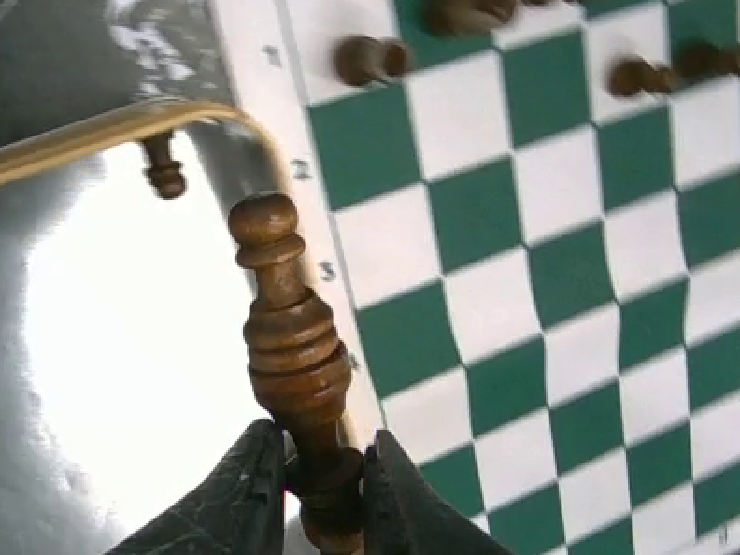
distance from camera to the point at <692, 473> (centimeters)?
39.0 centimeters
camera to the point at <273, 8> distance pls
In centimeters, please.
25.9 centimeters
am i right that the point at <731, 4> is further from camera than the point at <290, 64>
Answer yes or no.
yes
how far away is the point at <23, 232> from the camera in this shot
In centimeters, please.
24.2 centimeters
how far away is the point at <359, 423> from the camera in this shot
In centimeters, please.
30.7 centimeters
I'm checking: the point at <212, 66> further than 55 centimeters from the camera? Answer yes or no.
no
